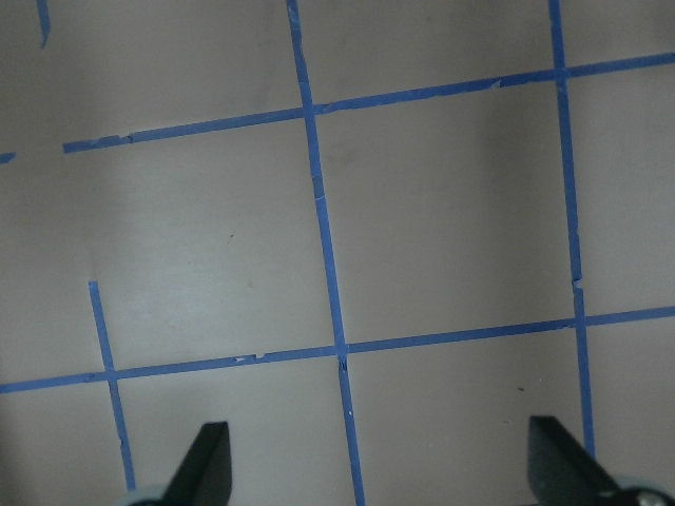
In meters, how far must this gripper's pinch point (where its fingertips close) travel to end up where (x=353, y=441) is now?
0.38

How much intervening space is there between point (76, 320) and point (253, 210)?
22.3 centimetres

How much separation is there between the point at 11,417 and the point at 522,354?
549 millimetres

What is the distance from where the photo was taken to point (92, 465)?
1.750 ft

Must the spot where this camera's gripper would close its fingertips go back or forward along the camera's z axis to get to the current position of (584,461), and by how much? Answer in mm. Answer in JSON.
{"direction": "back", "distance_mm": 43}

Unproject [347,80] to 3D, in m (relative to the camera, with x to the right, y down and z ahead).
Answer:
(0.007, -0.164, 0.467)

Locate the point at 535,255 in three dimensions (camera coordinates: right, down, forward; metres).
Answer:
(0.190, 0.002, 0.478)

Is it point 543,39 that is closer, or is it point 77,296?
point 543,39

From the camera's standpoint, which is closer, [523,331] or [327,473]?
[523,331]

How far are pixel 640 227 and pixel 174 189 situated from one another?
0.46 m

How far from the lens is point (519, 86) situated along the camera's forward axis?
459 mm

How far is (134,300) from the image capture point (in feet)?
1.66

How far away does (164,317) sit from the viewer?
0.51 m

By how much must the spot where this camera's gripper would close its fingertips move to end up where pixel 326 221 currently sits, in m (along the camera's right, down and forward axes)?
(-0.025, -0.089, 0.325)

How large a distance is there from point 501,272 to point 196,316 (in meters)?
0.31

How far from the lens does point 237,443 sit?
0.52 meters

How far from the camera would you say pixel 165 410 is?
1.707 feet

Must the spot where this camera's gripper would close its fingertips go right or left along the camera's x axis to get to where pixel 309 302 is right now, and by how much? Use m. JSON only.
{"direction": "left", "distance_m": 0.042}

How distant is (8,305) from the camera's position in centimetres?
51.5

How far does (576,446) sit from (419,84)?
1.310 ft

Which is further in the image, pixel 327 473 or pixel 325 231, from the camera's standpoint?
pixel 327 473

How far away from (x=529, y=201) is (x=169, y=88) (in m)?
0.37

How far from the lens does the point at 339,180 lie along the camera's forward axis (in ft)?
1.57

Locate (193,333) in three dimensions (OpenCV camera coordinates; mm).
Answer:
(-151, 83, 508)

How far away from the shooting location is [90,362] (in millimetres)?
518
